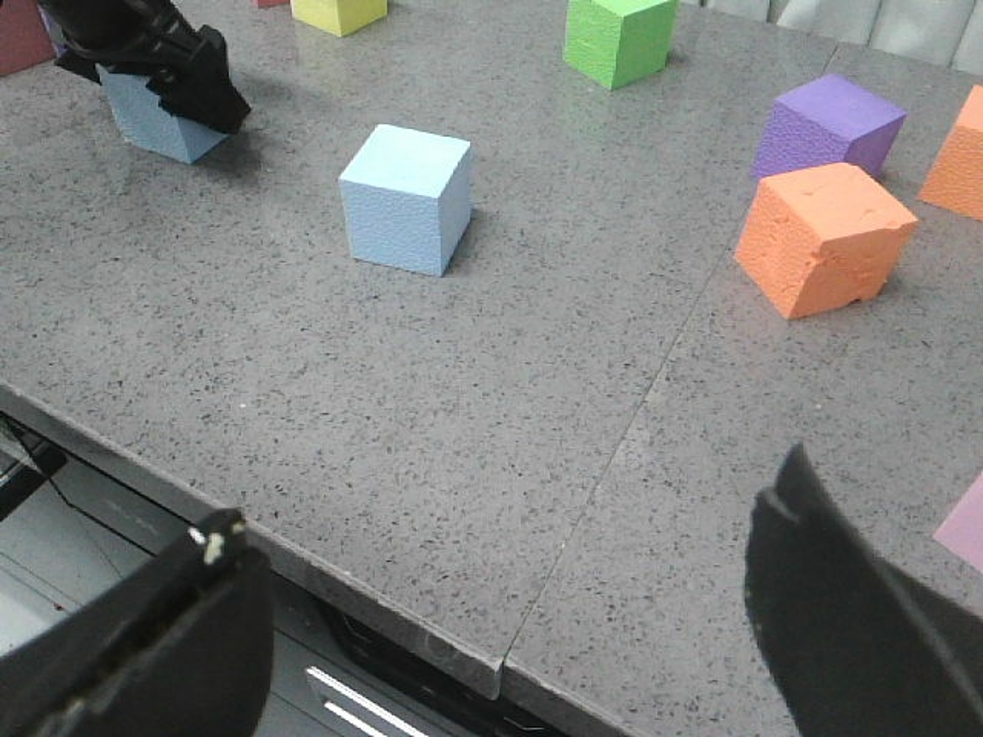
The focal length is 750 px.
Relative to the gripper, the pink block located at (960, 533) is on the right.
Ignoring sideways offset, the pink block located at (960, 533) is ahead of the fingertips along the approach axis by 19.1cm.
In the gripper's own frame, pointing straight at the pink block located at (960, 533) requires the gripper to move down.
